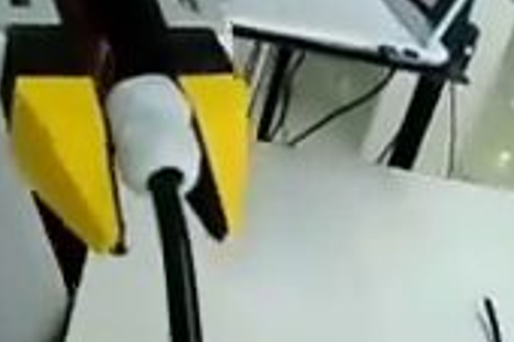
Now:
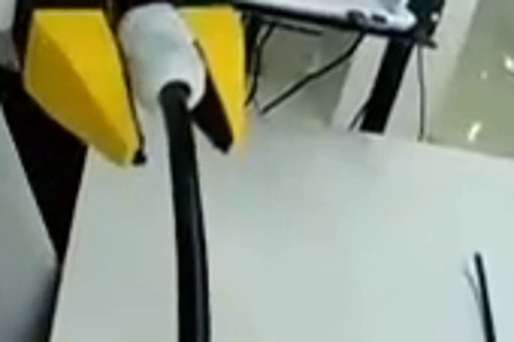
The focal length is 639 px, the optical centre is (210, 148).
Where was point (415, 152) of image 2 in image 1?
[442, 190]
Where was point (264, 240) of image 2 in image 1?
[285, 276]
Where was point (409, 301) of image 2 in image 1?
out of view
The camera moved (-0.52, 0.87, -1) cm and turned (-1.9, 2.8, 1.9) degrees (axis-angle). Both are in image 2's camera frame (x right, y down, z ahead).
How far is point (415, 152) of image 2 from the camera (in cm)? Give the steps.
Same point in image 1: (442, 190)
Lens distortion: too large to triangulate
Estimated depth ≈ 70.3 cm
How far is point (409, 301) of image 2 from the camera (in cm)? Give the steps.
Same point in image 1: out of view, so can't triangulate
Estimated depth ≈ 47.5 cm
